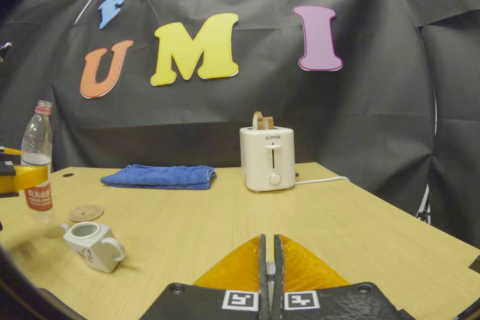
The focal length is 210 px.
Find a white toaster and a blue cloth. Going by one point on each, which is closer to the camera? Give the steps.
White toaster: at (268, 144), depth ≈ 49.6 cm
Blue cloth: at (140, 176), depth ≈ 56.8 cm
Comparison: 49.6 < 56.8
Answer: white toaster
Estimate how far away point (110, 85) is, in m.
0.723
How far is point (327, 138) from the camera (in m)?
0.757
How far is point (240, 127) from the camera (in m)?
0.747
